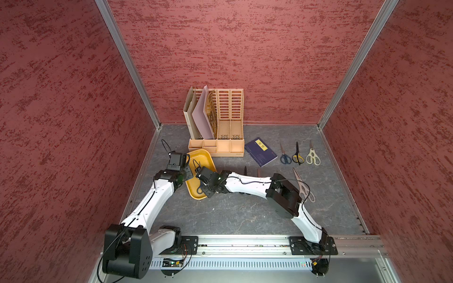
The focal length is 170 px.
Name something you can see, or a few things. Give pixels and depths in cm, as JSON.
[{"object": "wooden desk file organizer", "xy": [228, 141], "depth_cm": 102.2}, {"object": "purple folder", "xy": [198, 114], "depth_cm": 95.7}]
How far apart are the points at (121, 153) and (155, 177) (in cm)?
41.9
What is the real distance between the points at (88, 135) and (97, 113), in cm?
10.1
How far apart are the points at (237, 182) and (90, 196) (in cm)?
59.1
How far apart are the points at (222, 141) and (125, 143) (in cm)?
52.0
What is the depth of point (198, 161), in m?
0.953
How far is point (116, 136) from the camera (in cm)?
83.2
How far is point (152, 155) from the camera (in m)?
1.080
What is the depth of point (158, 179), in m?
0.576
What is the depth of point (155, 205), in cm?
48.5
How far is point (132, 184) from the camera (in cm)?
98.2
